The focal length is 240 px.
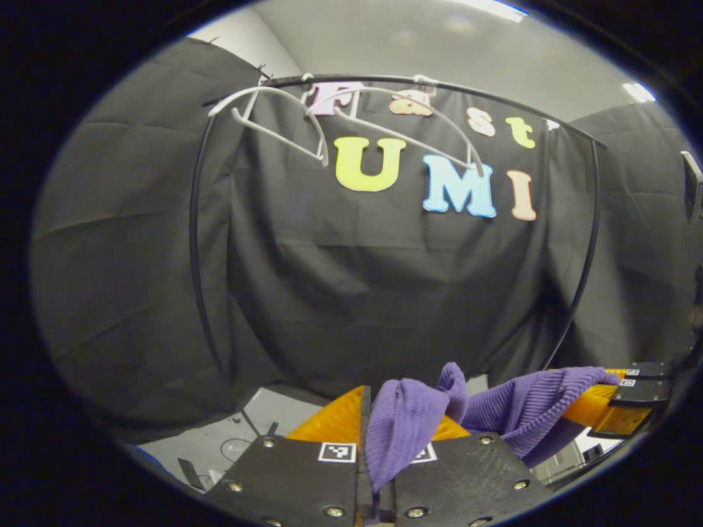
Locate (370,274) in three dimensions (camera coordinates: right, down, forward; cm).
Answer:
(7.5, 4.9, 94.4)

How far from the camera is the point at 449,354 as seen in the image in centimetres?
96.5

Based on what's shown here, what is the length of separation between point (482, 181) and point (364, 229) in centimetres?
59.6

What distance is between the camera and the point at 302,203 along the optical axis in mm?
972

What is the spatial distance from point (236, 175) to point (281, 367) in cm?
114.5

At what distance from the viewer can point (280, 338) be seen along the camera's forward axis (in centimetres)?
103.7

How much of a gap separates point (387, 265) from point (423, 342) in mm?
437

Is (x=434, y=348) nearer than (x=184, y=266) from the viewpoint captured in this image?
No

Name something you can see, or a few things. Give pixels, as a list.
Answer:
- ceiling light (638,92)

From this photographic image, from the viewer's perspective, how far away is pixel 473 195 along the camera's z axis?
2.900 ft

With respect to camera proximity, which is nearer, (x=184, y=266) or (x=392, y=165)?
(x=184, y=266)

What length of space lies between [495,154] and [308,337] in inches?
49.66

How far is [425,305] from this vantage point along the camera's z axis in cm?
93.0

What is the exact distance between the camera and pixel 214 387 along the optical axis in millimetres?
884

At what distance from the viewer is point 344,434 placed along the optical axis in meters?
0.08

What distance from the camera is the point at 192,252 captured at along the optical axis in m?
0.46

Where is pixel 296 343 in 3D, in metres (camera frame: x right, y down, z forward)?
(-0.263, 0.427, 1.028)
